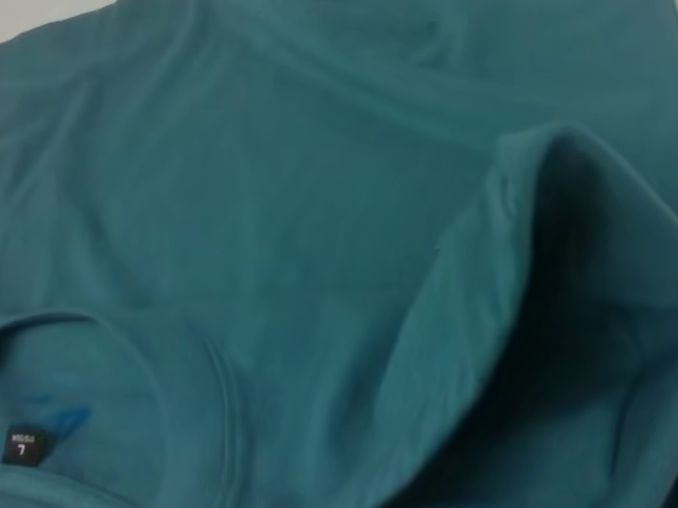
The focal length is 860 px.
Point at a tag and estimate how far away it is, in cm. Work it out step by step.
Position in the image: (27, 445)
Edges: (22, 465), (28, 427)
Size in the image = sqrt((28 - 22)^2 + (465 - 427)^2) = 38 px
Real size: about 1.5 cm
Distance from the camera = focal length * real size / size in the image = 860 * 1.5 / 38 = 33.9 cm
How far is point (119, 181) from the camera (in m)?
0.426
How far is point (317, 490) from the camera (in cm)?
26.3
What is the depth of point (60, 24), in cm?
58.3
